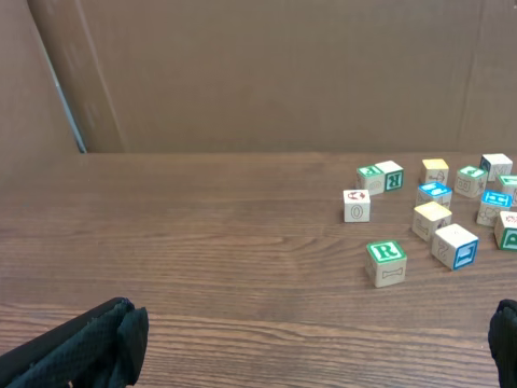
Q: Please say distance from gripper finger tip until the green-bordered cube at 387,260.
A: approximately 237mm
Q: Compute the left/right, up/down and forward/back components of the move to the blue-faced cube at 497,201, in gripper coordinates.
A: right by 217mm, then down by 107mm, then forward by 281mm
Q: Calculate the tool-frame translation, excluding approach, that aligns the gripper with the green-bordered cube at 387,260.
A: right by 74mm, then down by 121mm
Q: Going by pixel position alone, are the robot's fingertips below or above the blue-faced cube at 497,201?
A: below
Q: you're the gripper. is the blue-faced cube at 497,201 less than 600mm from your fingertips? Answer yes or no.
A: yes
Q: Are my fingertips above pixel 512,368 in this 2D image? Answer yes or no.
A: yes
